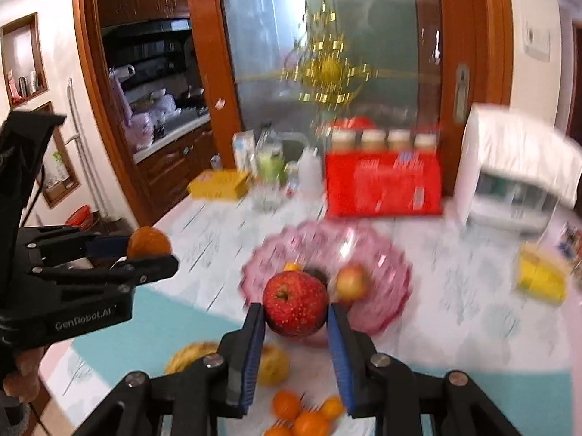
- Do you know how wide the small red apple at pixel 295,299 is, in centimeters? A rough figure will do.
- 3cm
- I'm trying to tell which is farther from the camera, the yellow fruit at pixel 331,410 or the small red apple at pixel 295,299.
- the yellow fruit
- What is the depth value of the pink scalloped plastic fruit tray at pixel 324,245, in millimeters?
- 514mm
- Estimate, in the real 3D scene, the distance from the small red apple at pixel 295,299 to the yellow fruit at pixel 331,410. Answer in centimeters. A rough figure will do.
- 25cm
